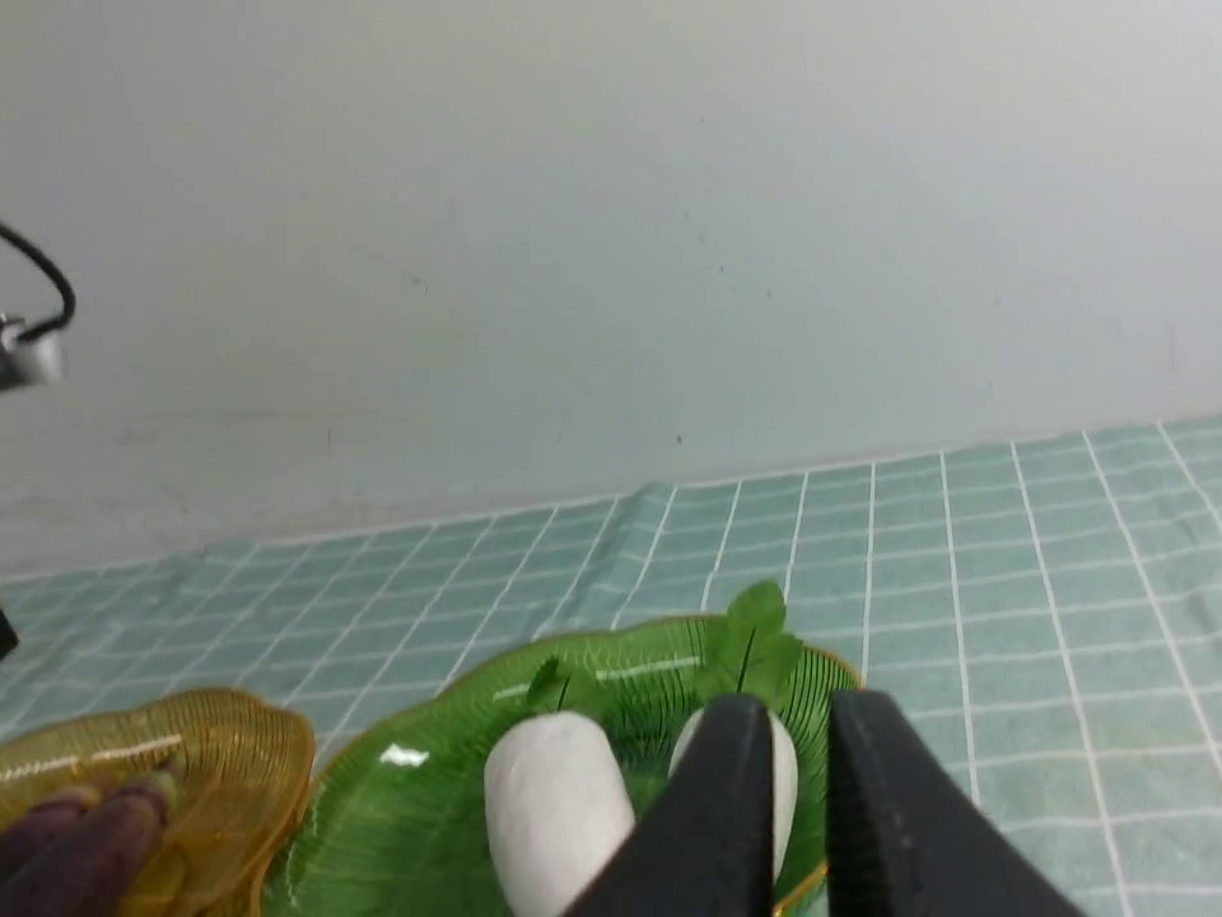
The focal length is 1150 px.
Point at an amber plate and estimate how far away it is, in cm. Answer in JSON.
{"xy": [245, 740], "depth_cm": 57.4}
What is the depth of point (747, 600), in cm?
53.1
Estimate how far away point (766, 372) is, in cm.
80.8
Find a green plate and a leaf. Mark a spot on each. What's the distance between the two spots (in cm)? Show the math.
Green plate: pixel (386, 855), depth ≈ 50.3 cm
Leaf: pixel (567, 689), depth ≈ 54.9 cm
Offset across the image ≈ 9.4 cm
Depth offset = 54.9 − 50.3 = 4.6 cm
Total distance = √(offset across the image² + depth offset²) = √(9.4² + 4.6²) = 10.5 cm
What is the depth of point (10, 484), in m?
0.933
